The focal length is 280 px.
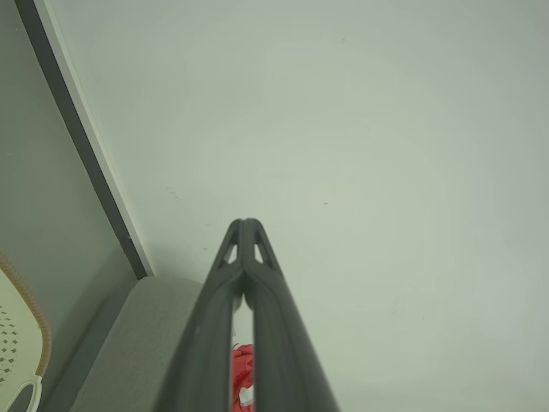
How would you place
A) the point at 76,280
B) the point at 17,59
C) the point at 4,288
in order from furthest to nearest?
the point at 76,280
the point at 17,59
the point at 4,288

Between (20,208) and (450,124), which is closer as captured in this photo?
(20,208)

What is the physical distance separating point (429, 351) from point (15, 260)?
3.816 feet

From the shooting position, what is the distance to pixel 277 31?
51.6 cm

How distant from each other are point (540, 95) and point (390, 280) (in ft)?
1.685

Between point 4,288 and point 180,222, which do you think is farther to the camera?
point 180,222

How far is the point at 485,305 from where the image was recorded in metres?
0.828

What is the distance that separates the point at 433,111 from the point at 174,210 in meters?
0.625

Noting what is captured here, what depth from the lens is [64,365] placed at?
531 mm

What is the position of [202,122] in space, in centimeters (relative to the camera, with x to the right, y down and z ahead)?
(-15.4, -18.1, 58.8)

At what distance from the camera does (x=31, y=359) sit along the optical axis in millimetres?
346

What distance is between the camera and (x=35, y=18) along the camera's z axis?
457 millimetres

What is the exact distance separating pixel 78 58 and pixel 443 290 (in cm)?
105.2

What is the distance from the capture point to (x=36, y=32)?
470 mm

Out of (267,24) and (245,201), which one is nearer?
(267,24)

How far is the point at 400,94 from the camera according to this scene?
58.6 cm

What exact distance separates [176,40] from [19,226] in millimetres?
461

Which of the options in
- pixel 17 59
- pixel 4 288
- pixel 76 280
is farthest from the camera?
pixel 76 280

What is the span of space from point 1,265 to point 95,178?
1.265ft

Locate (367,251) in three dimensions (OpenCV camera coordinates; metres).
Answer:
(0.248, 0.122, 0.763)

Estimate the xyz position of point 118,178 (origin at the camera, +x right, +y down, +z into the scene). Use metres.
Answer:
(-0.380, -0.068, 0.639)

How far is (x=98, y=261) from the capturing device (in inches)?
26.54

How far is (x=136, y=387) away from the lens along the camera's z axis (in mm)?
485
